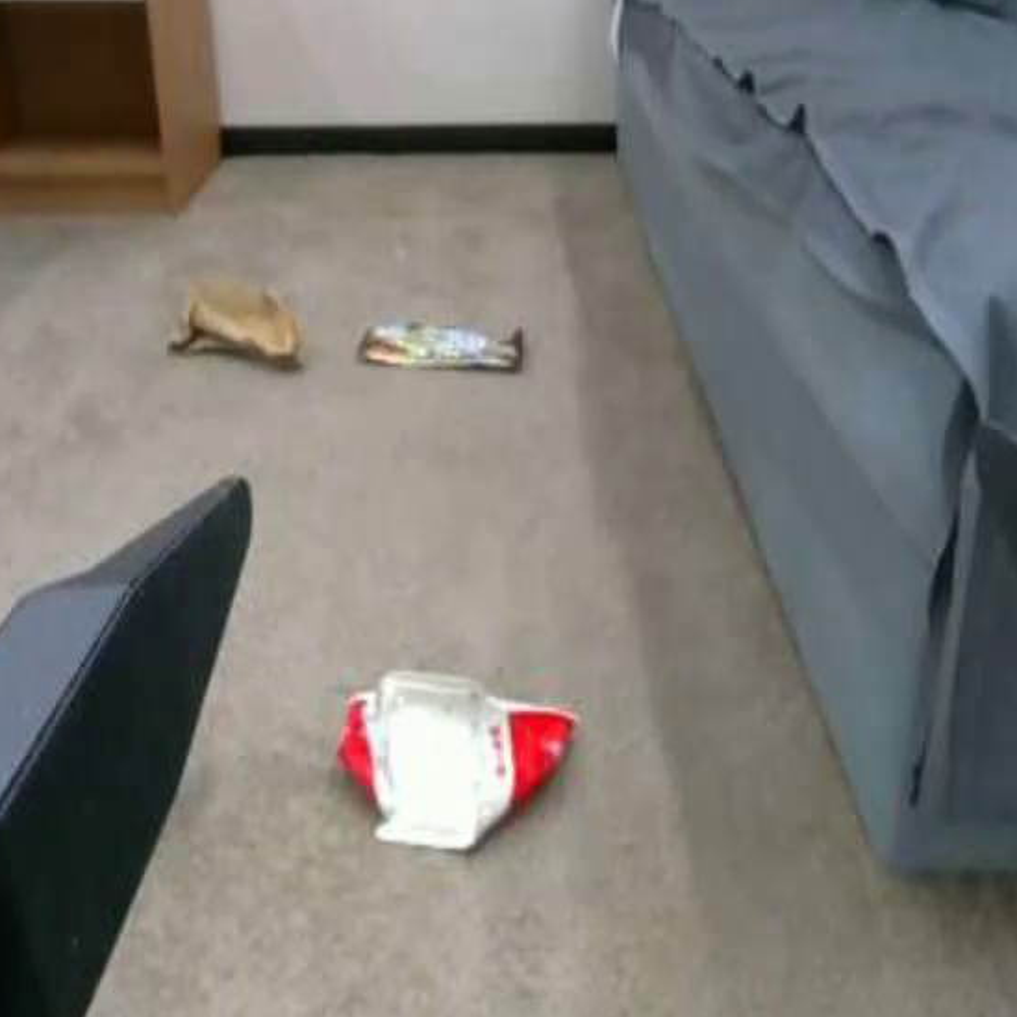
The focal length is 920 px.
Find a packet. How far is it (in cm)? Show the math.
Location: (454, 753)
Opposite edges: (340, 741), (542, 787)
Apparent size = √((542 - 340)² + (787 - 741)²) = 207 px
True size ≈ 13.9 cm
Depth = focal length · true size / apparent size = 920 · 13.9 / 207 = 61.8 cm
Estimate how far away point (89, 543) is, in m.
0.85
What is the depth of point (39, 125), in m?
1.74
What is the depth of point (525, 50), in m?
1.88
